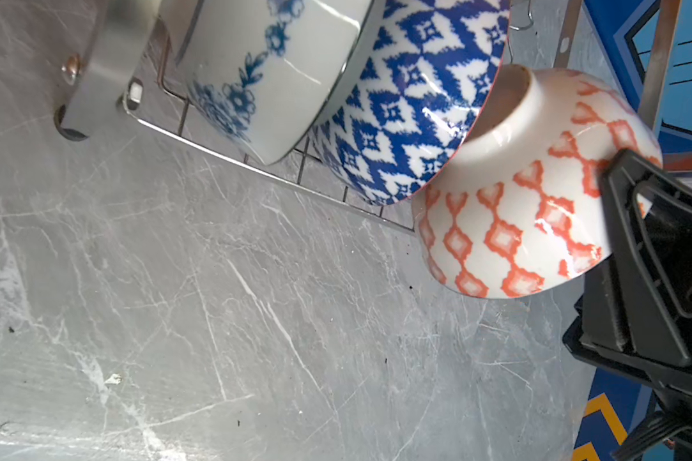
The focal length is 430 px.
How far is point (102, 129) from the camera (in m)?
0.22
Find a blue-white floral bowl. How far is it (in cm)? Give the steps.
Position in the image: (396, 130)
Edge pixels: (371, 54), (483, 104)
Span in the image = sqrt((483 - 371)^2 + (104 - 54)^2) = 123 px
Actual span: about 4.8 cm
Distance = focal length * actual span / span in the image = 430 * 4.8 / 123 = 16.8 cm
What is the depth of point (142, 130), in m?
0.23
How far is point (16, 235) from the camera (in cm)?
20.6
